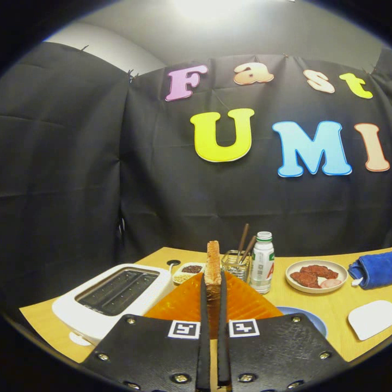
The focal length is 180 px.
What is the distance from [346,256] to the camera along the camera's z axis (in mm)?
460

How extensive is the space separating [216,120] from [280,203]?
0.542 metres

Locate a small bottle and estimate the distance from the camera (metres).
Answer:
[262, 262], 0.375 metres

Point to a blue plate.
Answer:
(313, 319)

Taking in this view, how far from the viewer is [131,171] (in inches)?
35.29

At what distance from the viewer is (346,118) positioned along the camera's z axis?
0.525 metres

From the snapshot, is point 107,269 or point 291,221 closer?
point 291,221

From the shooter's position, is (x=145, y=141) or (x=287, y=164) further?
(x=145, y=141)

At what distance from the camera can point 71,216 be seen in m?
0.648

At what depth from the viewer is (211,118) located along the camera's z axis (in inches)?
31.32

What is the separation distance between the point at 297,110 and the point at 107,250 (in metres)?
1.267

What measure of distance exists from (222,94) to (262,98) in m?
0.219

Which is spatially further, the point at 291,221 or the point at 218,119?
the point at 218,119

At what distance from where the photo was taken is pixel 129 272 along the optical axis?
28.6cm

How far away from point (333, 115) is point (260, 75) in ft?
1.519

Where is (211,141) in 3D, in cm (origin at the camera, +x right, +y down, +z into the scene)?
(7.2, -29.6, 79.6)

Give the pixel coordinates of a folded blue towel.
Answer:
(378,269)

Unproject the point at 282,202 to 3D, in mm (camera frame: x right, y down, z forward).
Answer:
(369, 32, 685)

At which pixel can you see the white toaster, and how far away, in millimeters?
(114, 294), 201 millimeters

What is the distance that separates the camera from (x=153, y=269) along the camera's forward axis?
302 mm

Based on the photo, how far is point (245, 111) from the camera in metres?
0.737

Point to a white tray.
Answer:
(373, 317)
